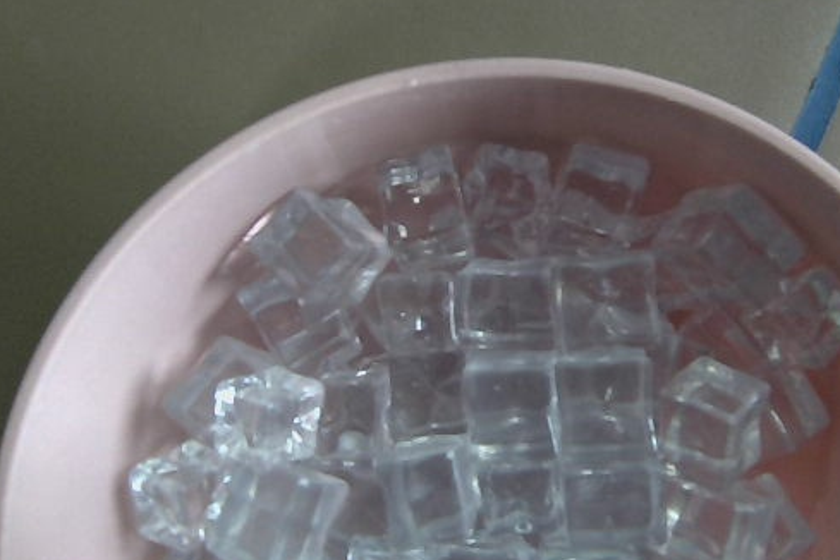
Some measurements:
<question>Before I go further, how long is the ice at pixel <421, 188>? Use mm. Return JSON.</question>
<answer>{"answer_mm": 28}</answer>
